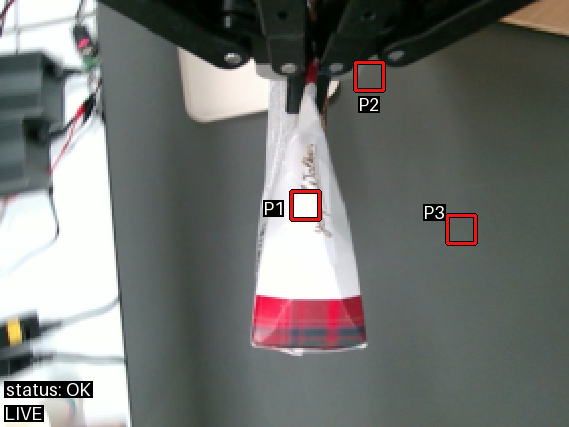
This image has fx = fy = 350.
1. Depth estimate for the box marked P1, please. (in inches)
4.9in
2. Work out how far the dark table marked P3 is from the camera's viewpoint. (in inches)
21.5in
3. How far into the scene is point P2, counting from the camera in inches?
23.2in
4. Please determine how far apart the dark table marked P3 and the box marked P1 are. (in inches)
19.9in
